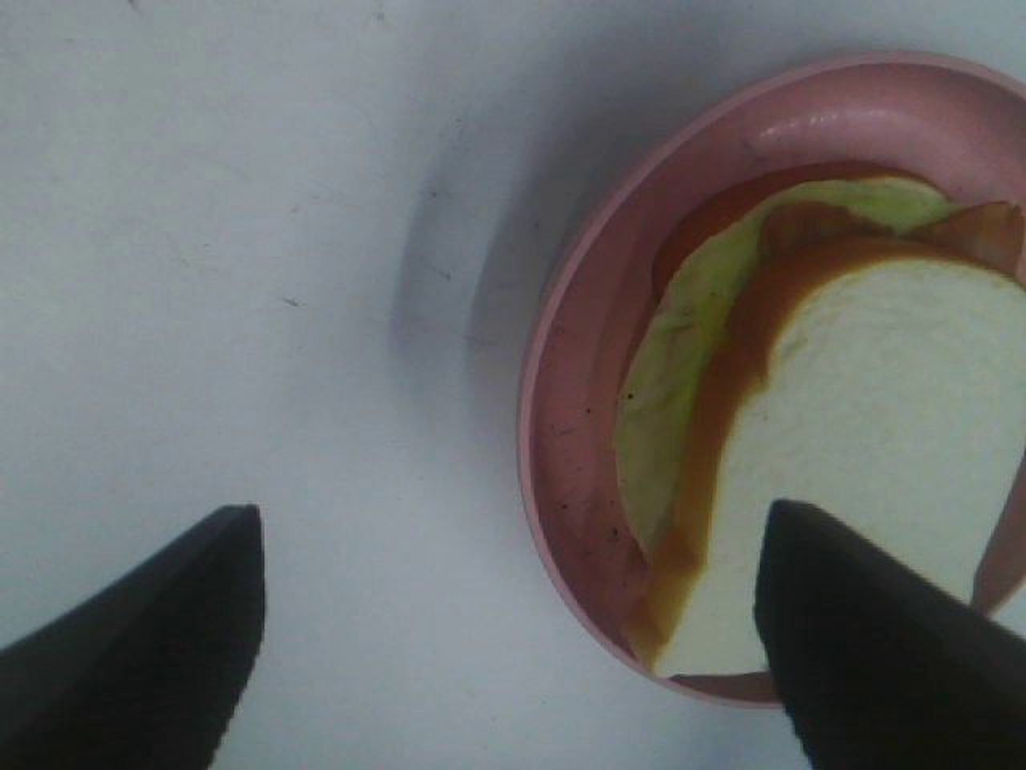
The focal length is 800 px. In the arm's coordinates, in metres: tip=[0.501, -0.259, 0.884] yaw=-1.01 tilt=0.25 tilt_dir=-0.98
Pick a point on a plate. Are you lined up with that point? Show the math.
Plate: at (935, 116)
Spot straight below the gripper: (399, 314)
Offset right in the image ≈ 0.159 m
Offset up in the image ≈ 0.055 m
Image right, in the arm's axes = (cos(yaw), sin(yaw)) = (cos(-1.01), sin(-1.01)) = (0.532, -0.847)
Image up, in the arm's axes = (-sin(yaw), cos(yaw)) = (0.847, 0.532)
Move = offset right × image right + offset up × image up = 0.159 × (0.532, -0.847) + 0.055 × (0.847, 0.532) = (0.131, -0.105) m
Goal = tip + move = (0.501, -0.259) + (0.131, -0.105) = (0.632, -0.364) m
Distance to move = √(0.131² + (-0.105)²) = 0.168 m
Lined up (within 0.02 m)? 0.168 ≥ 0.02, so no
